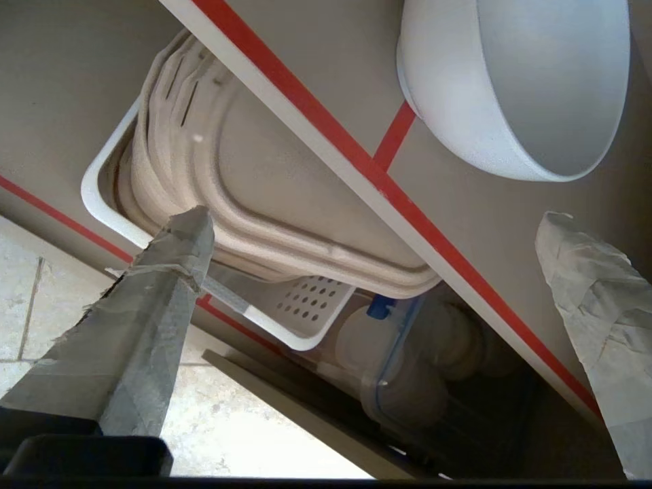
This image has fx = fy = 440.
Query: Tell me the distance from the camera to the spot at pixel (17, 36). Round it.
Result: 44 centimetres
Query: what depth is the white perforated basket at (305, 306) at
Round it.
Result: 48 centimetres
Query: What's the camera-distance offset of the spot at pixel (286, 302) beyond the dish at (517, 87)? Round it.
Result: 30 centimetres
